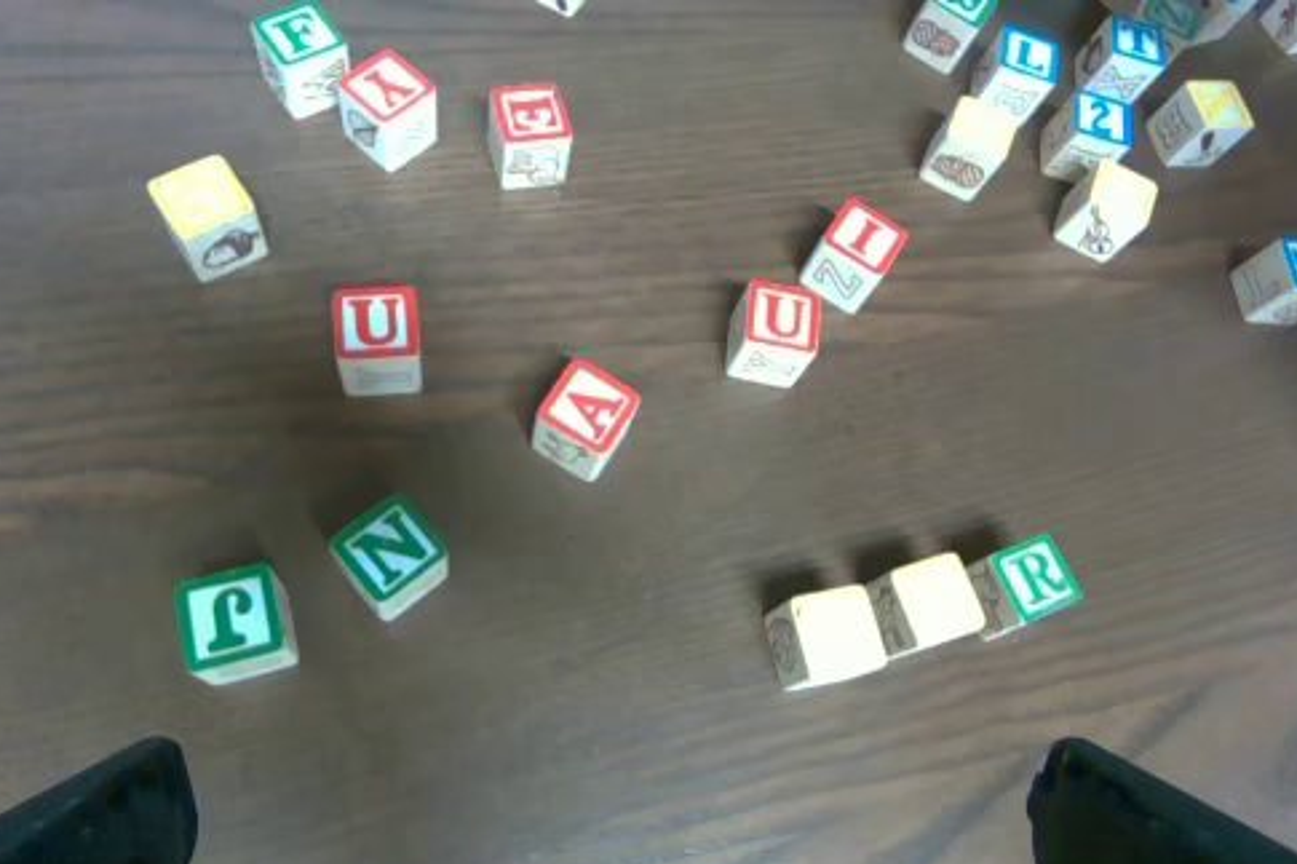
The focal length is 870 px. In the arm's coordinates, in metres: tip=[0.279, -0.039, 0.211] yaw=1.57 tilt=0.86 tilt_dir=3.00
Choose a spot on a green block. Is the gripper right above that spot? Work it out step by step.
Green block: at (394, 560)
Spot straight below the gripper: (495, 825)
Gap right in the image ≈ -0.039 m
Gap up in the image ≈ 0.081 m
Image right, in the arm's axes = (cos(yaw), sin(yaw)) = (cos(1.57), sin(1.57)) = (0.001, 1.000)
Image up, in the arm's axes = (-sin(yaw), cos(yaw)) = (-1.000, 0.001)
Move = gap right × image right + gap up × image up = -0.039 × (0.001, 1.000) + 0.081 × (-1.000, 0.001) = (-0.081, -0.039) m
Goal = tip + move = (0.279, -0.039) + (-0.081, -0.039) = (0.198, -0.078) m
Length of the move = √((-0.081)² + (-0.039)²) = 0.090 m
Lined up (within 0.02 m)? 0.090 ≥ 0.02, so no
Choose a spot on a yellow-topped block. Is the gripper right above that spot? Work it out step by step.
Yellow-topped block: at (204, 199)
Spot straight below the gripper: (495, 825)
Gap right in the image ≈ -0.122 m
Gap up in the image ≈ 0.216 m
Image right, in the arm's axes = (cos(yaw), sin(yaw)) = (cos(1.57), sin(1.57)) = (0.001, 1.000)
Image up, in the arm's axes = (-sin(yaw), cos(yaw)) = (-1.000, 0.001)
Move = gap right × image right + gap up × image up = -0.122 × (0.001, 1.000) + 0.216 × (-1.000, 0.001) = (-0.216, -0.122) m
Goal = tip + move = (0.279, -0.039) + (-0.216, -0.122) = (0.063, -0.161) m
Length of the move = √((-0.216)² + (-0.122)²) = 0.248 m
Lined up (within 0.02 m)? 0.248 ≥ 0.02, so no
